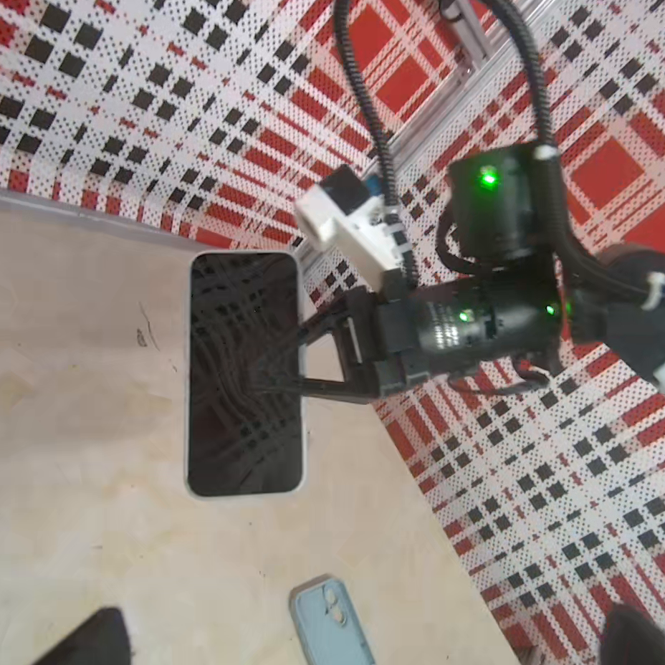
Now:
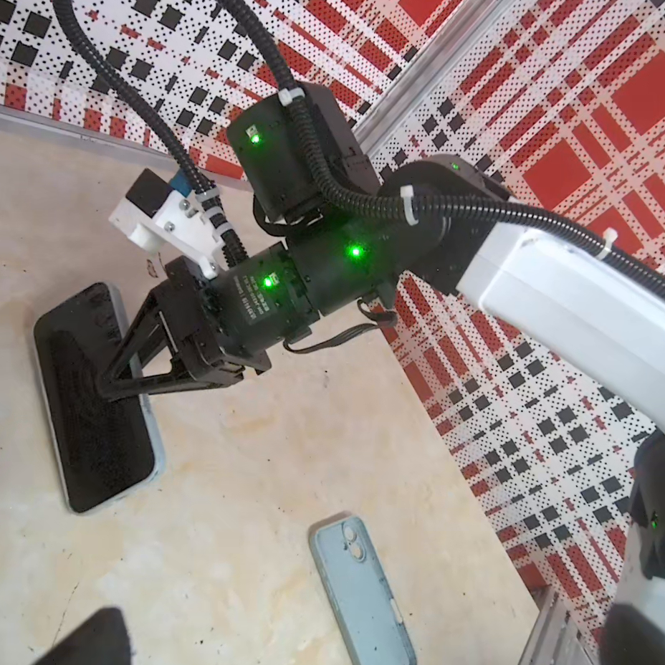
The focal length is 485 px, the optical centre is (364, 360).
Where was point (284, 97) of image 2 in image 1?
moved
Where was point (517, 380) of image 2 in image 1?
[495, 438]
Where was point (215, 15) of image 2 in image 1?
[207, 107]
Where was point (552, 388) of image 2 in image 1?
[529, 445]
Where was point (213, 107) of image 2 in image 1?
[204, 186]
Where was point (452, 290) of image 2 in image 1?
moved
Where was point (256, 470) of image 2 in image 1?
[238, 534]
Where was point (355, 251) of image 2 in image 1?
moved
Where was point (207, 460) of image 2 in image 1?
[190, 525]
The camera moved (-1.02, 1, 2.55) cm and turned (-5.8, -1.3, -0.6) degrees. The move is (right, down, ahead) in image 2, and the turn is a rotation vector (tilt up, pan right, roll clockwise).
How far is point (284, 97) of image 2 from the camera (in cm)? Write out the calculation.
In image 1: it moved, so can't triangulate
Depth by eye: about 27.9 cm
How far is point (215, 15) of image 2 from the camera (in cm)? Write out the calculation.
In image 1: (207, 107)
Lens distortion: small, but non-square pixels can throw off triangulation
Depth by eye: about 54.5 cm
